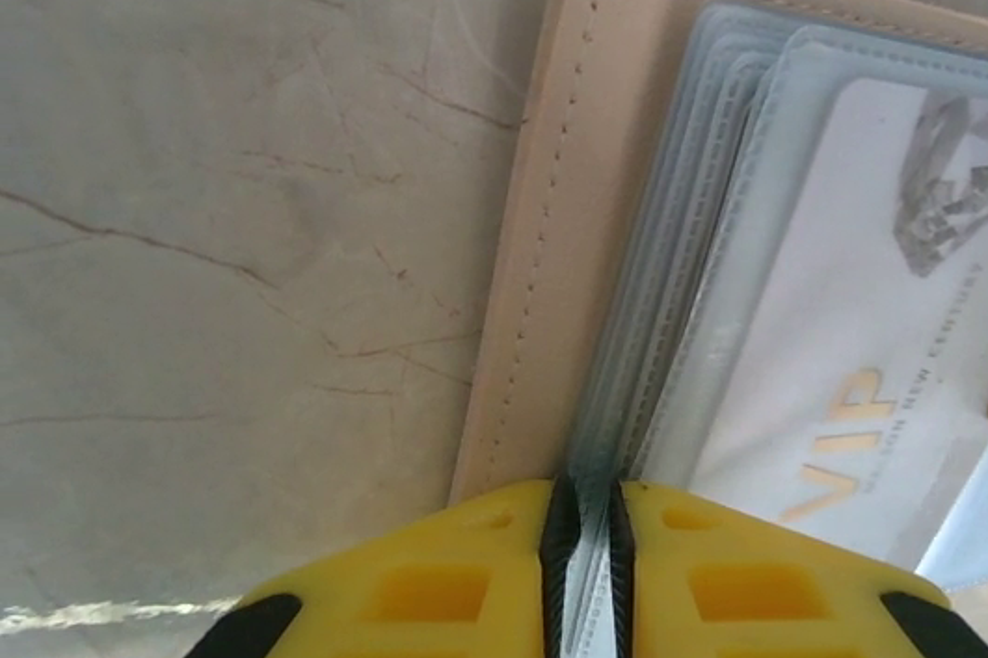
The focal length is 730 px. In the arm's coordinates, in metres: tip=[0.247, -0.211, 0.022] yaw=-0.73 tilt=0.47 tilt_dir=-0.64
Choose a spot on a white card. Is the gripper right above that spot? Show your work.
White card: at (871, 354)
Where the gripper would land: (584, 514)
Gap right in the image ~ 0.039 m
Gap up in the image ~ 0.016 m
Image right, in the arm's axes = (cos(yaw), sin(yaw)) = (cos(-0.73), sin(-0.73)) = (0.745, -0.667)
Image up, in the arm's axes = (-sin(yaw), cos(yaw)) = (0.667, 0.745)
Move = gap right * image right + gap up * image up = 0.039 * (0.745, -0.667) + 0.016 * (0.667, 0.745) = (0.040, -0.014) m
Target = tip + move = (0.247, -0.211) + (0.040, -0.014) = (0.287, -0.225) m
Length of the move = sqrt(0.040**2 + (-0.014)**2) = 0.042 m
Lined up (within 0.02 m)? 0.042 >= 0.02, so no
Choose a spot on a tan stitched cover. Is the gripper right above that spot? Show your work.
Tan stitched cover: at (538, 222)
Where the gripper would land: (584, 514)
Gap right in the image ~ -0.003 m
Gap up in the image ~ 0.040 m
Image right, in the arm's axes = (cos(yaw), sin(yaw)) = (cos(-0.73), sin(-0.73)) = (0.745, -0.667)
Image up, in the arm's axes = (-sin(yaw), cos(yaw)) = (0.667, 0.745)
Move = gap right * image right + gap up * image up = -0.003 * (0.745, -0.667) + 0.040 * (0.667, 0.745) = (0.024, 0.032) m
Target = tip + move = (0.247, -0.211) + (0.024, 0.032) = (0.271, -0.179) m
Length of the move = sqrt(0.024**2 + 0.032**2) = 0.040 m
Lined up (within 0.02 m)? 0.040 >= 0.02, so no
